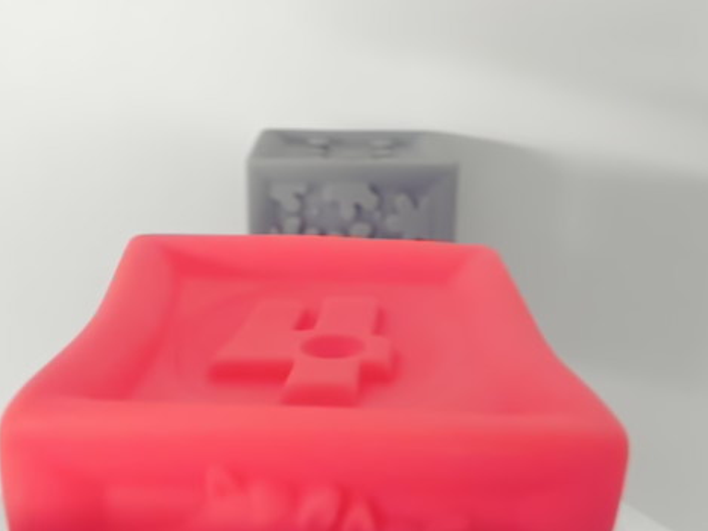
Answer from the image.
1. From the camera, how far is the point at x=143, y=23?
23.3 centimetres
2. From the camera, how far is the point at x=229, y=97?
24.1 centimetres
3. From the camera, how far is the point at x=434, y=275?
10.9 centimetres
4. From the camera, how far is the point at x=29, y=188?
24.8 centimetres
